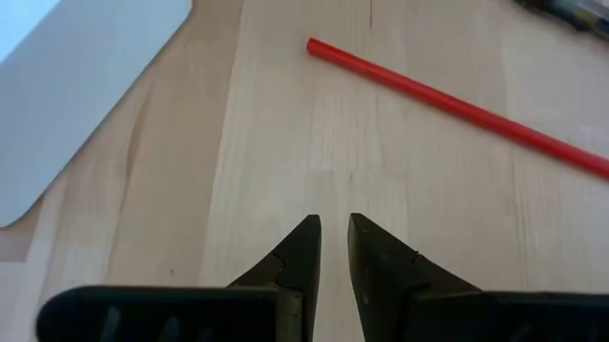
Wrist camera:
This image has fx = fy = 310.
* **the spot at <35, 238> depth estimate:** 16 cm
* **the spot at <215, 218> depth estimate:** 15 cm
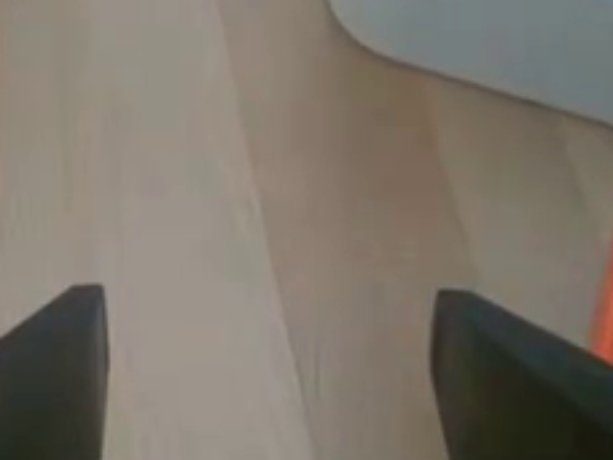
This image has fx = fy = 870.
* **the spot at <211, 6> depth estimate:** 24 cm
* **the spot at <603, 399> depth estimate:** 8 cm
